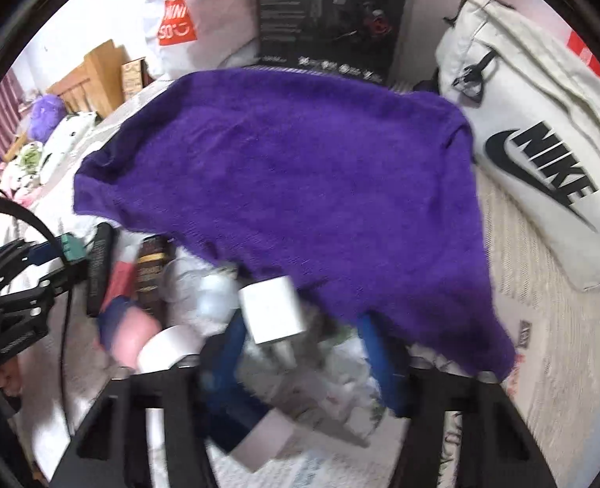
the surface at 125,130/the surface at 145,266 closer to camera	The surface at 145,266.
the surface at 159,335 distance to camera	0.09 meters.
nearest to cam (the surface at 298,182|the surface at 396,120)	The surface at 298,182.
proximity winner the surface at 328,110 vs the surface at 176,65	The surface at 328,110.
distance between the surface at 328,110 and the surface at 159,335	0.24 meters.
